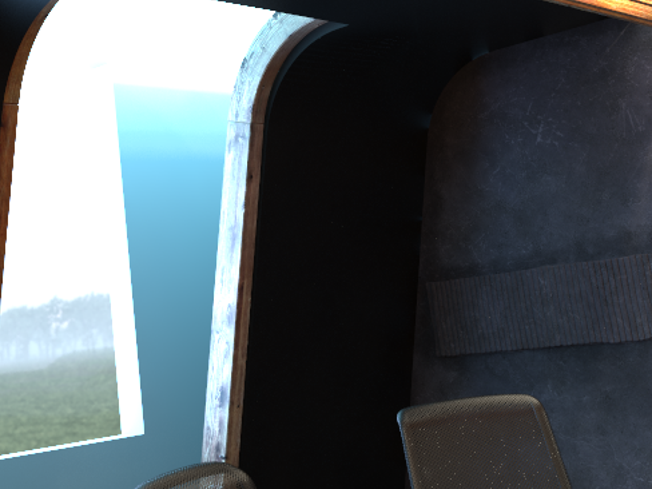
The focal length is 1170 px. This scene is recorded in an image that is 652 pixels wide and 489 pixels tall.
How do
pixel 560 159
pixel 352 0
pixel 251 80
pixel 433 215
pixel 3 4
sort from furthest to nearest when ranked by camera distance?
pixel 433 215 → pixel 560 159 → pixel 251 80 → pixel 352 0 → pixel 3 4

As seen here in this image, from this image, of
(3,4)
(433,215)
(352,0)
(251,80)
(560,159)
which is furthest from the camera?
(433,215)

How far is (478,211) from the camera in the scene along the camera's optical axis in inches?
292

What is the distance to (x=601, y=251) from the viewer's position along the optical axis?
6.93 meters

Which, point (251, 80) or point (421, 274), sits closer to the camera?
point (251, 80)

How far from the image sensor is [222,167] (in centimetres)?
787

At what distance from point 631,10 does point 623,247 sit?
1405 millimetres

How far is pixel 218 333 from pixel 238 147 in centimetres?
101

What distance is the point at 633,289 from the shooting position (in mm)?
6807

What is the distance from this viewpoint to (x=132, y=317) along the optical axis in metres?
7.11

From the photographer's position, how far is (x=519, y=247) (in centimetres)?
726

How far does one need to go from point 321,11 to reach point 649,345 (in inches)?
104

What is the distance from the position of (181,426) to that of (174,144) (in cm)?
173

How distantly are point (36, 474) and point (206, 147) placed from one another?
7.88ft

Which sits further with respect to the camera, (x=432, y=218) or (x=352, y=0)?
(x=432, y=218)

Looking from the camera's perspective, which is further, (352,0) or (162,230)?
(162,230)

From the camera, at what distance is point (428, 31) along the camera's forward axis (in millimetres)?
6480

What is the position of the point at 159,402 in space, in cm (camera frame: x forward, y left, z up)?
(718, 99, -92)

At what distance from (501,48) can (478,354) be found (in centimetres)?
185

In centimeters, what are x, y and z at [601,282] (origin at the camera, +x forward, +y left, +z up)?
(692, -152, -19)

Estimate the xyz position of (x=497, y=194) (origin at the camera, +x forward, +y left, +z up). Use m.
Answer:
(7.33, -1.03, 0.32)

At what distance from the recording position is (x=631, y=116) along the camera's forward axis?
6.78 metres

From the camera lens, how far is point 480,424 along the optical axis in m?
4.55
